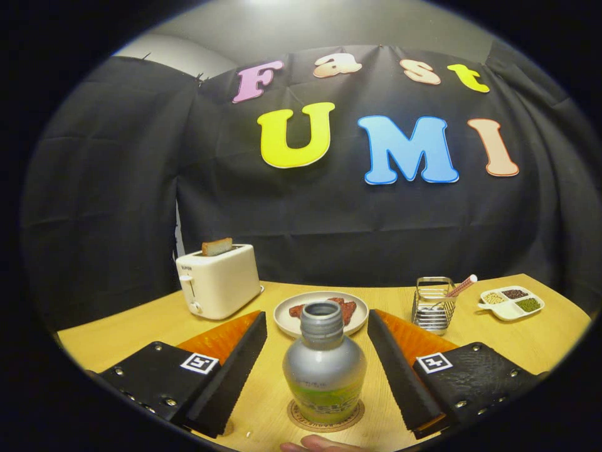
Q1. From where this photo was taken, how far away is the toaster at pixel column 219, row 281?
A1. It's about 388 millimeters away.

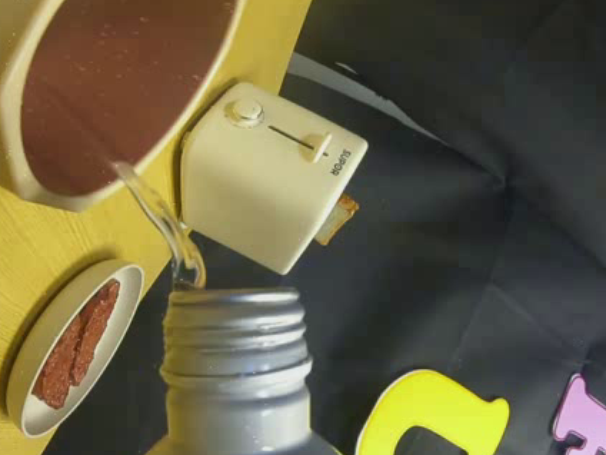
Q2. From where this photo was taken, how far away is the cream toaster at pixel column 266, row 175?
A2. It's about 414 millimeters away.

